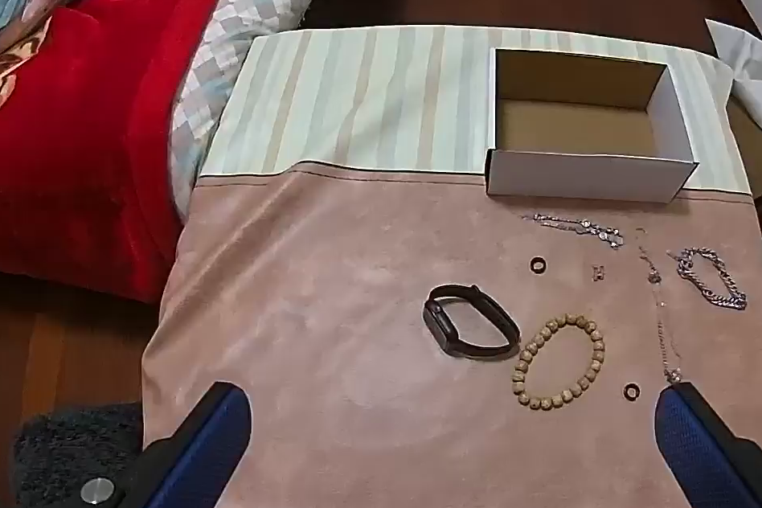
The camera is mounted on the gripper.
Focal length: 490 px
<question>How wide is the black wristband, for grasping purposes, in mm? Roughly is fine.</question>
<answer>72 millimeters or so.</answer>
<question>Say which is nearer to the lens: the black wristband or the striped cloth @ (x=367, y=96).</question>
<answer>The black wristband is nearer the lens.</answer>
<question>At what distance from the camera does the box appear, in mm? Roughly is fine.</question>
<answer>It's about 480 millimeters away.</answer>
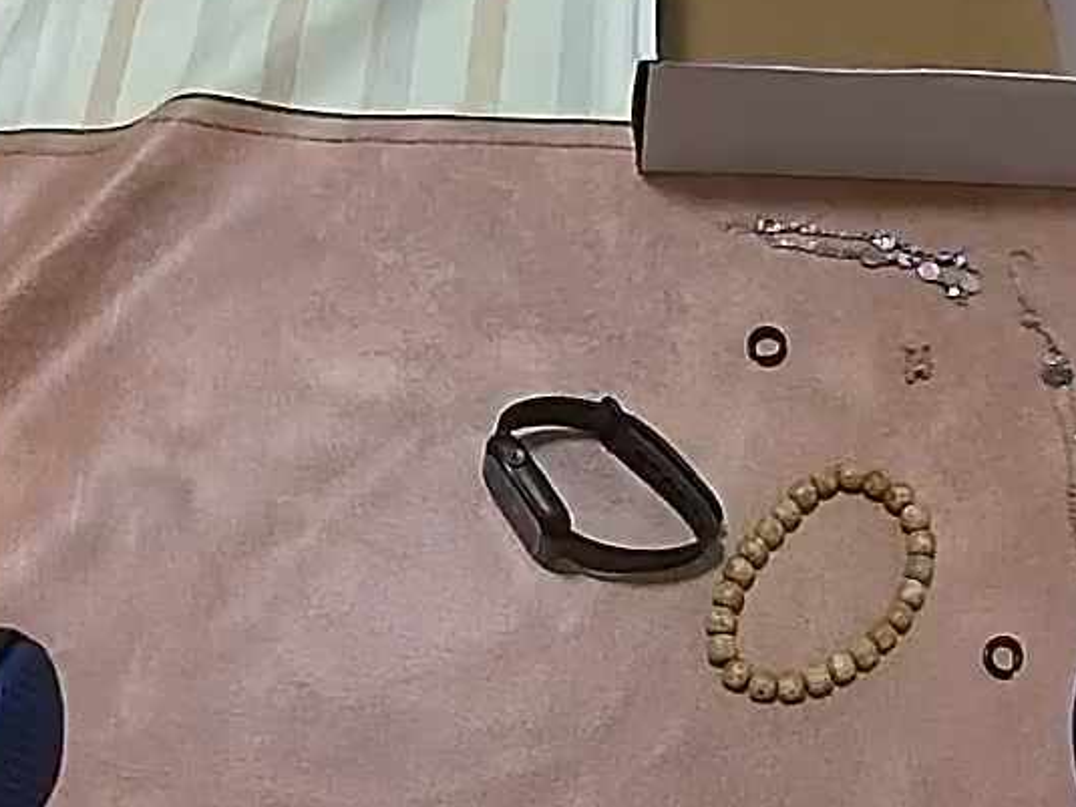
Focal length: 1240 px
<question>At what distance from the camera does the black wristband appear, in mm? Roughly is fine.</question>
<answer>It's about 393 millimeters away.</answer>
